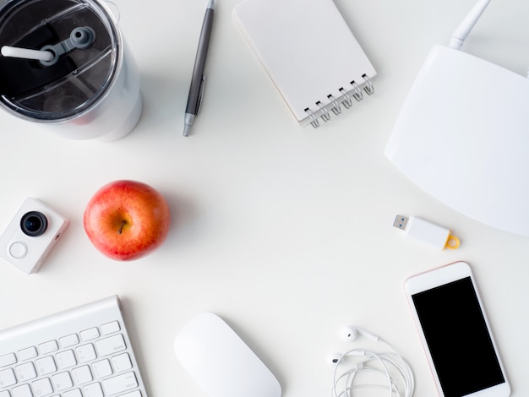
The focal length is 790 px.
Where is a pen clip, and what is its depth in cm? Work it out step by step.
Position in the image: (200, 94)
Edge pixels: (197, 115), (204, 75)
Apparent size = √((204 − 197)² + (115 − 75)²) = 41 px
Real size ≈ 3.8 cm
Depth = focal length × real size ÷ apparent size = 790 × 3.8 ÷ 41 = 73.2 cm
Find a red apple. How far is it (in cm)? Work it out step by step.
Position in the image: (127, 220)
Edge pixels: (83, 222), (170, 217)
Apparent size = √((170 − 83)² + (222 − 217)²) = 87 px
Real size ≈ 7.8 cm
Depth = focal length × real size ÷ apparent size = 790 × 7.8 ÷ 87 = 70.8 cm
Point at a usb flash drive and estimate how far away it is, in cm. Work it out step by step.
Position in the image: (426, 232)
Edge pixels: (395, 220), (458, 245)
Apparent size = √((458 − 395)² + (245 − 220)²) = 68 px
Real size ≈ 6.6 cm
Depth = focal length × real size ÷ apparent size = 790 × 6.6 ÷ 68 = 76.7 cm
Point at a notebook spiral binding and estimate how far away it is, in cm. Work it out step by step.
Position in the image: (341, 100)
Edge pixels: (310, 119), (372, 82)
Apparent size = √((372 − 310)² + (119 − 82)²) = 72 px
Real size ≈ 6.8 cm
Depth = focal length × real size ÷ apparent size = 790 × 6.8 ÷ 72 = 74.6 cm
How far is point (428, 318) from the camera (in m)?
0.759
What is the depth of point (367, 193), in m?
0.757
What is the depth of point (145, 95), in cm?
74.4
